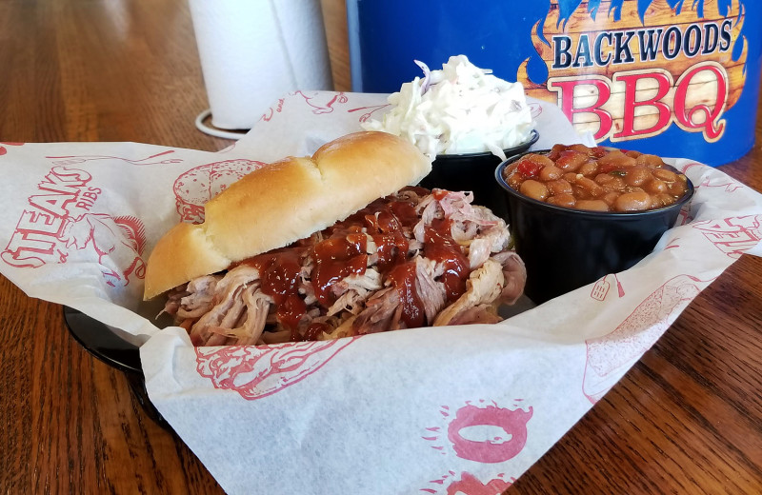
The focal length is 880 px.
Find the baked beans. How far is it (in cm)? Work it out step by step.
Position in the image: (596, 179)
Opposite edges: (503, 171), (686, 185)
Size in pixels = √((686 − 503)² + (185 − 171)²) = 184 px
Real size ≈ 7.2 cm
Depth = focal length × real size / size in pixels = 880 × 7.2 / 184 = 34.4 cm
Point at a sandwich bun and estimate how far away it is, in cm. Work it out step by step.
Position in the image: (286, 206)
Opposite edges: (146, 271), (411, 146)
Size in pixels = √((411 − 146)² + (271 − 146)²) = 293 px
Real size ≈ 11.1 cm
Depth = focal length × real size / size in pixels = 880 × 11.1 / 293 = 33.3 cm
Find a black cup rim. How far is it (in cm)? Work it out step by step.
Position in the image: (582, 212)
Opposite edges: (498, 182), (679, 208)
Size in pixels = √((679 − 498)² + (208 − 182)²) = 183 px
Real size ≈ 6.9 cm
Depth = focal length × real size / size in pixels = 880 × 6.9 / 183 = 33.2 cm
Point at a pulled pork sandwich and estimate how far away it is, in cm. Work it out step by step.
Position in the image: (333, 261)
Opposite edges: (148, 267), (508, 235)
Size in pixels = √((508 − 148)² + (267 − 235)²) = 361 px
Real size ≈ 13.5 cm
Depth = focal length × real size / size in pixels = 880 × 13.5 / 361 = 32.9 cm
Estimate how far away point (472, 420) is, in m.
0.258
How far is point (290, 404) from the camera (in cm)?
25.8
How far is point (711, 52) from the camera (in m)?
0.444
